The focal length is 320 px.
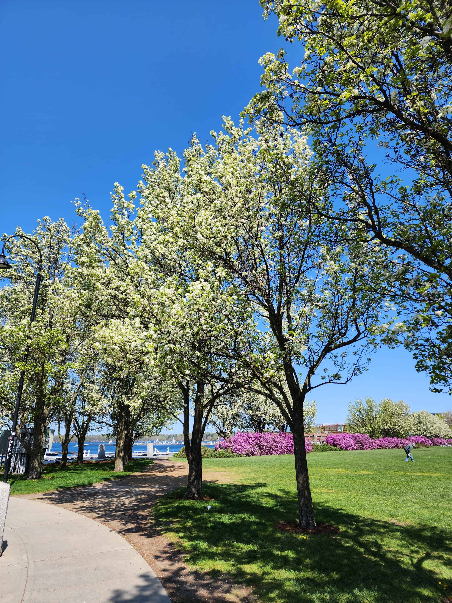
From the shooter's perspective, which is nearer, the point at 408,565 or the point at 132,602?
the point at 132,602

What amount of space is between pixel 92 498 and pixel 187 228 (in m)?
11.5

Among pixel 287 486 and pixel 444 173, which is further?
pixel 287 486

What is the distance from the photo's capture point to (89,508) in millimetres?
11312

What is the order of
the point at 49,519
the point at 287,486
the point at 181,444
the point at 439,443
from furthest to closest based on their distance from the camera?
the point at 181,444
the point at 439,443
the point at 287,486
the point at 49,519

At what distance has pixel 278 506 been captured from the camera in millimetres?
11453

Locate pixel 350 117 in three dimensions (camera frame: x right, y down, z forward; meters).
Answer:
(2.36, -3.48, 6.10)

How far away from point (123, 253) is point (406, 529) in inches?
531

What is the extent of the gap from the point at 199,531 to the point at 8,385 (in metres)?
14.4

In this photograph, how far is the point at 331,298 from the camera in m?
9.31

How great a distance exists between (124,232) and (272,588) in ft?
42.2

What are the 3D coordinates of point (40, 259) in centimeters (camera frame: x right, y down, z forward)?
(-1205, -275, 2088)

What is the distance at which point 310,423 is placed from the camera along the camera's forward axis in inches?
2052

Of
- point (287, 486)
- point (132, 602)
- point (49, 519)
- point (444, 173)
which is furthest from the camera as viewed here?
point (287, 486)

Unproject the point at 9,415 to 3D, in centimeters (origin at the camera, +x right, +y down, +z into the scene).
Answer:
(-1555, 815, 2312)

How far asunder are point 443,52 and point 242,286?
7.09 metres

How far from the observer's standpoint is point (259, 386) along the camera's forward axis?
90.1 ft

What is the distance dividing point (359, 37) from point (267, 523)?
37.6 feet

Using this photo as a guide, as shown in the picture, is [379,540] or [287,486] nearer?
[379,540]

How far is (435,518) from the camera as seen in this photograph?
32.3 feet

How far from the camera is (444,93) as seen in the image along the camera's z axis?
540cm

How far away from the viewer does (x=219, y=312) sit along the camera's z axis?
9.64 metres

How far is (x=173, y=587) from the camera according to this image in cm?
550
